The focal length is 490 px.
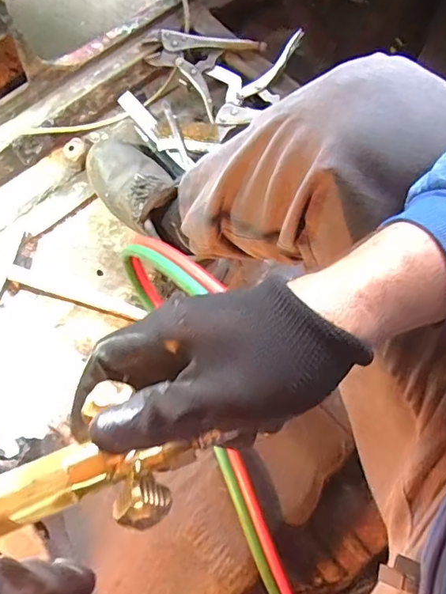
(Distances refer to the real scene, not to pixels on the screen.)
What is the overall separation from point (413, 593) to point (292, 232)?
27.1cm

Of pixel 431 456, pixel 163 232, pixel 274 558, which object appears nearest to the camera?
pixel 431 456

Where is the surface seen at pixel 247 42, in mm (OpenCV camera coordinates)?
(43, -451, 836)

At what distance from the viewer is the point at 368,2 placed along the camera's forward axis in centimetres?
108.1

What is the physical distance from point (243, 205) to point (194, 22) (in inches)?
22.96

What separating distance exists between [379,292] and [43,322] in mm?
662

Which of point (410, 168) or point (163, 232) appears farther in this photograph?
point (163, 232)

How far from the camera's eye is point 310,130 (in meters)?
0.359

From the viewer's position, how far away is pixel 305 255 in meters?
0.429

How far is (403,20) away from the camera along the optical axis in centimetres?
110.3

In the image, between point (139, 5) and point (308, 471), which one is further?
point (139, 5)

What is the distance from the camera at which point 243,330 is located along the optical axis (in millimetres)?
241

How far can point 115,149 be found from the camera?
79.3 cm

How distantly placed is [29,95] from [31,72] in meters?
0.039

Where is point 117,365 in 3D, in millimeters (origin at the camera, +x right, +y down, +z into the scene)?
(-57, 37, 265)

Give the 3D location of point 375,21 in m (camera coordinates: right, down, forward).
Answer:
(0.352, -0.637, 1.104)

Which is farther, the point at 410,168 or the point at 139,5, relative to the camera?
the point at 139,5

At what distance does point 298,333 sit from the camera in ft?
0.774

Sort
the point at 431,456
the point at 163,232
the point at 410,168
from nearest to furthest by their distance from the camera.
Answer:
the point at 410,168 → the point at 431,456 → the point at 163,232

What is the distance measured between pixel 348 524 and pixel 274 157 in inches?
23.47

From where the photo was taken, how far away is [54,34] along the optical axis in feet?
4.576

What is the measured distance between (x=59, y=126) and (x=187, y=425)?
0.728 meters

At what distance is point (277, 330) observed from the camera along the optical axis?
23.8 cm
